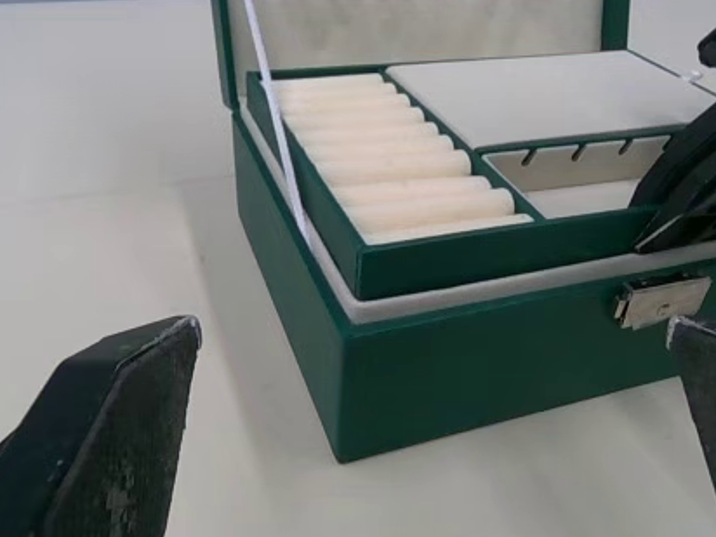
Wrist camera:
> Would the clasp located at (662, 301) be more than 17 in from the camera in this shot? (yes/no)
No
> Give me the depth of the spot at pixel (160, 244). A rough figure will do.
Roughly 33 cm
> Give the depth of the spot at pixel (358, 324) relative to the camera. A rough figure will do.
Roughly 20 cm
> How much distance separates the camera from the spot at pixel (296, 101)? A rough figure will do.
Roughly 30 cm
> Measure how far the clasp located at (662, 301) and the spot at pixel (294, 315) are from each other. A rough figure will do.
Roughly 13 cm
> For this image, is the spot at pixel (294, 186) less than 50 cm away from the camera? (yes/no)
Yes
